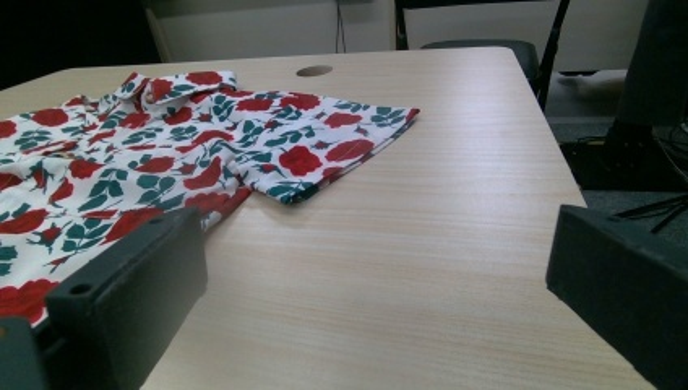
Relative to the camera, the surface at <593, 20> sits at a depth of 1237 mm.
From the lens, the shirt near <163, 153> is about 298 mm away.
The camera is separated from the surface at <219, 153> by 260 mm.
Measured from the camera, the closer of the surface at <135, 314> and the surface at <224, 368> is the surface at <135, 314>.
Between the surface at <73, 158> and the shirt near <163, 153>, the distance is 68 mm.
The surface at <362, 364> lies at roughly 134 mm from the camera.
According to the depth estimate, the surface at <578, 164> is 1287 mm from the camera.
